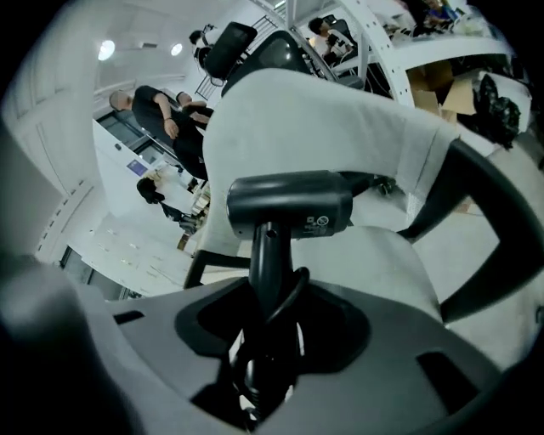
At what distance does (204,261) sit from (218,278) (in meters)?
1.293

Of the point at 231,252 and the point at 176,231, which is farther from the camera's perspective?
the point at 176,231

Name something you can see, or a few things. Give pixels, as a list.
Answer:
- hair dryer (290, 205)

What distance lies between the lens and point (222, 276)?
4.341 feet

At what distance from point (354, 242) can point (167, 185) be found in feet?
11.237

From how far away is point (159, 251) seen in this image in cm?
169.8

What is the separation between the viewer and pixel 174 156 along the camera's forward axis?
9.753 ft

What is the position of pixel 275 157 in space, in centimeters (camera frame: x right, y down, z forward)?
(0.4, -11.6, 24.6)

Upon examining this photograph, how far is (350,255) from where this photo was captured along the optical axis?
23.4 cm

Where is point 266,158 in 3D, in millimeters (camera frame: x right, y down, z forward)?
(-15, -118, 254)

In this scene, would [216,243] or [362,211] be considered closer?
[216,243]

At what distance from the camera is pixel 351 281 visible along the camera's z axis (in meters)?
0.205

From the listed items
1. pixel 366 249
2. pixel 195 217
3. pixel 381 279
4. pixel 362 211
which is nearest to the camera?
pixel 381 279

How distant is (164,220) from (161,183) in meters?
0.795

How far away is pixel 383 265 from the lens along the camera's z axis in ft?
0.579

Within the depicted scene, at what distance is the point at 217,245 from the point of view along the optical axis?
33.4 centimetres

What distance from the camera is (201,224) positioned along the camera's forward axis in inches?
83.66

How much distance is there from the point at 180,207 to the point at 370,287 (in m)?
3.205
